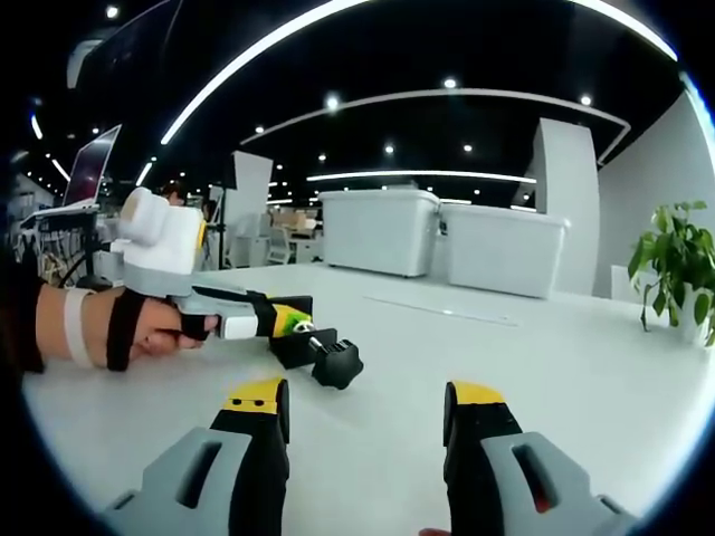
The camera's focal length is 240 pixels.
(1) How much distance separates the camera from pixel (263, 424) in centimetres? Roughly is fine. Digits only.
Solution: 6
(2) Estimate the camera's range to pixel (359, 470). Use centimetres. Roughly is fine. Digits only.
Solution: 9
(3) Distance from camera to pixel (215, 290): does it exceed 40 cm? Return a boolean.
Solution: False
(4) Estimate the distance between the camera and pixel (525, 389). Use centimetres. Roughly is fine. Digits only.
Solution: 16
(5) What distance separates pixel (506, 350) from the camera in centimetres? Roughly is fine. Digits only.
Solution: 24
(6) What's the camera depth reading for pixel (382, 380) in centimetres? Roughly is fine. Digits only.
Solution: 18
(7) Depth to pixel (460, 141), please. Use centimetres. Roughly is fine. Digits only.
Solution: 350
